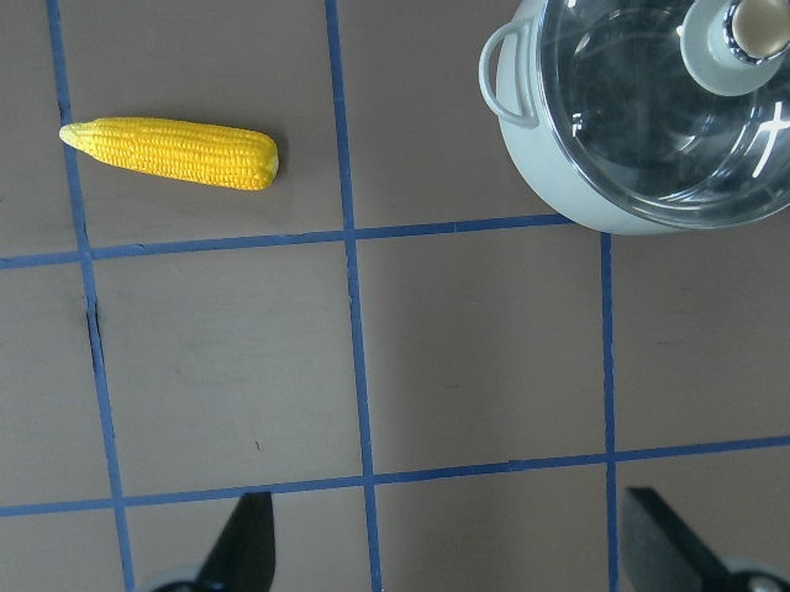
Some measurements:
Reaching the lid means the fingers travel 23 cm right, 14 cm up and 34 cm forward.
Reaching the corn means the fingers travel 16 cm left, 14 cm up and 32 cm forward.
